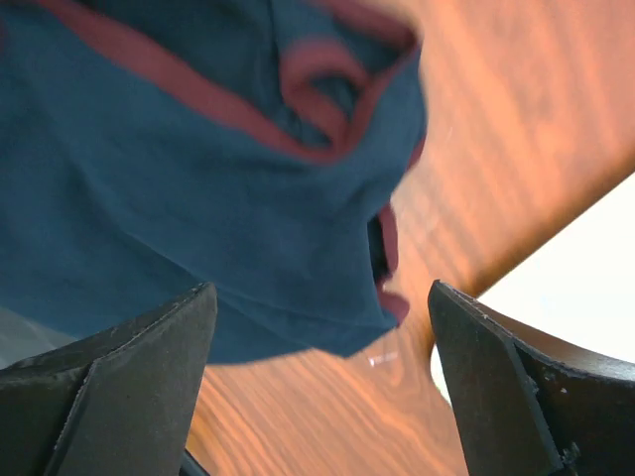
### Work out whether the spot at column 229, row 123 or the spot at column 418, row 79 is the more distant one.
the spot at column 418, row 79

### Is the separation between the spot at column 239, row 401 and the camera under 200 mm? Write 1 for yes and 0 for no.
0

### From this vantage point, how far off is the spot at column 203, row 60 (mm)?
approx. 220 mm

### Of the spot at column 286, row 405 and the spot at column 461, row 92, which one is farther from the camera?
the spot at column 286, row 405

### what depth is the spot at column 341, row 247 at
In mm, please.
approx. 226 mm

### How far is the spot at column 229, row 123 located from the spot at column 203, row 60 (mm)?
approx. 50 mm

